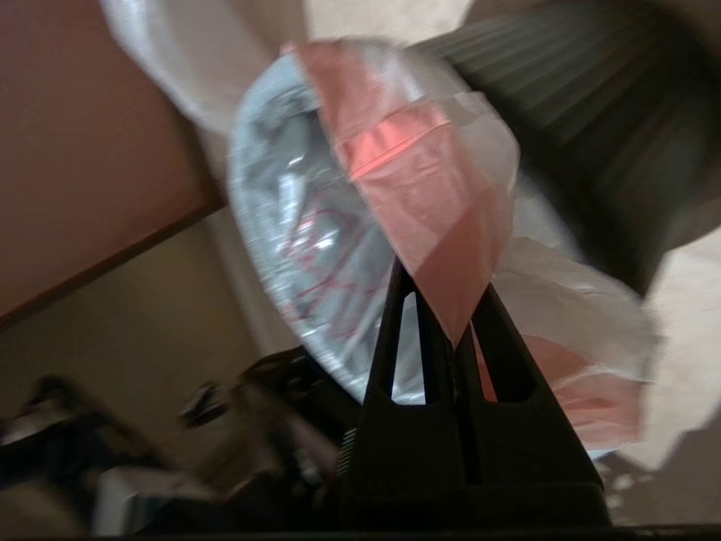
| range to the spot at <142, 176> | 862 mm |
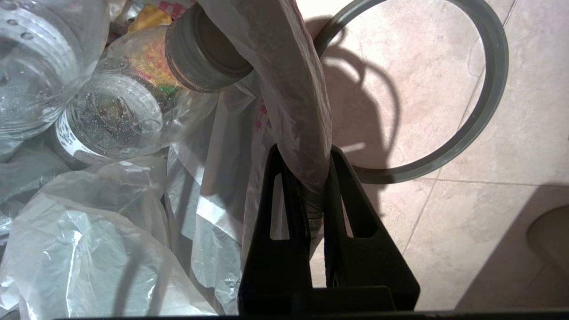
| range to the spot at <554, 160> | 432 mm |
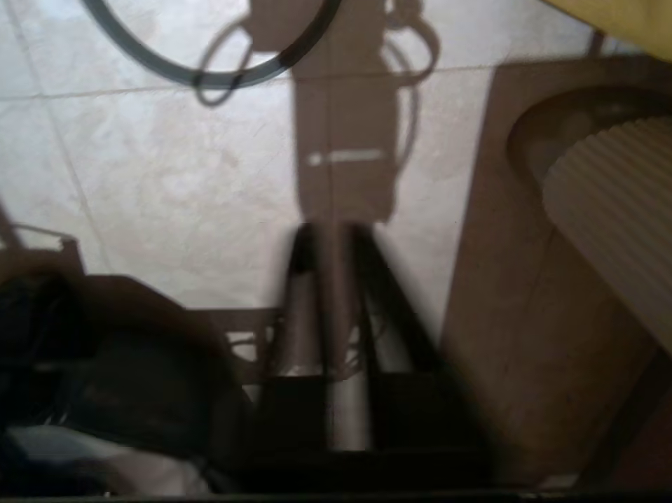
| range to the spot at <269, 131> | 515 mm |
